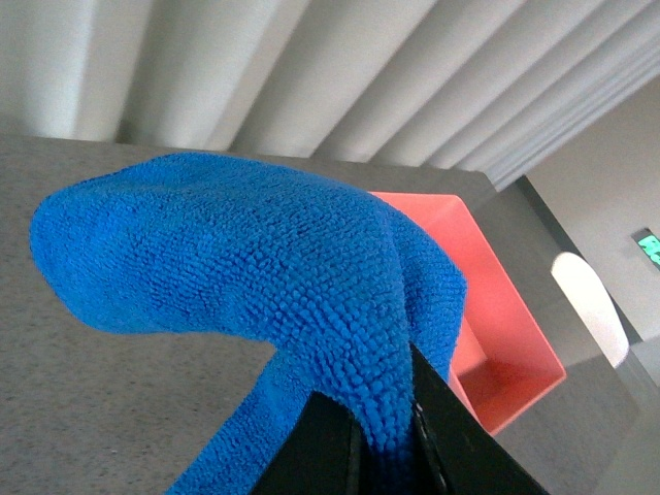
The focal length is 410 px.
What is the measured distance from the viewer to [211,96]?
0.49 meters

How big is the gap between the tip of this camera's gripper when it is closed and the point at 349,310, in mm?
29

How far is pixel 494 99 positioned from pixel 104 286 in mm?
797

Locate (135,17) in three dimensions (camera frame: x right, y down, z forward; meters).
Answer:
(-0.183, -0.223, 0.384)

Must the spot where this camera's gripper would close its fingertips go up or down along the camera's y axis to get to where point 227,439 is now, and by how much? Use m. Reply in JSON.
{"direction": "down", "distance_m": 0.030}

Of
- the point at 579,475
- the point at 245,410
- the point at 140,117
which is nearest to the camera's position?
the point at 245,410

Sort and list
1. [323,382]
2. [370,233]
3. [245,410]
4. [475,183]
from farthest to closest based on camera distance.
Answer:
[475,183] → [245,410] → [370,233] → [323,382]

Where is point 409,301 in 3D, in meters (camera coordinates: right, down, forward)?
(0.021, 0.013, 0.111)

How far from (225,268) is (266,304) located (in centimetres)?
1.6

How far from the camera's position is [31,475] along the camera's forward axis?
0.30 meters

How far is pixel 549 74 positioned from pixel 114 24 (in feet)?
2.39

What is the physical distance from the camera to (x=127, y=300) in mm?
114

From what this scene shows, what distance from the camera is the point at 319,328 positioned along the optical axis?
0.246 ft

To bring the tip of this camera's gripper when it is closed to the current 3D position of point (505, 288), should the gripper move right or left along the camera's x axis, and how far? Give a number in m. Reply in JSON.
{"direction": "right", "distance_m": 0.266}

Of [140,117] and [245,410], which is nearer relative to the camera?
[245,410]

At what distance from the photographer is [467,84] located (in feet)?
2.31

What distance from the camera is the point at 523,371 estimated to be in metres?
0.64

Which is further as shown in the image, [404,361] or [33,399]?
[33,399]

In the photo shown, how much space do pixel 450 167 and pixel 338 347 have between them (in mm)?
1002

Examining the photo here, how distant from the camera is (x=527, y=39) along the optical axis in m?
0.64

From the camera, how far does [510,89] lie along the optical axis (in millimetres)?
771

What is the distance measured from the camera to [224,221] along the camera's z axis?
10.0 centimetres

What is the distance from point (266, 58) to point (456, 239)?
0.42 meters

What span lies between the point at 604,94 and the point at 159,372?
39.80 inches

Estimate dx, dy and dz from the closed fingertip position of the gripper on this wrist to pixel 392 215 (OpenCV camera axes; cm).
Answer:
(1.0, -3.3, 2.1)

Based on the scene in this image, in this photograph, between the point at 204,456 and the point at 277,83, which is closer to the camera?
the point at 204,456

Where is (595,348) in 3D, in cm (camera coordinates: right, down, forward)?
(61.2, 21.7, 94.1)
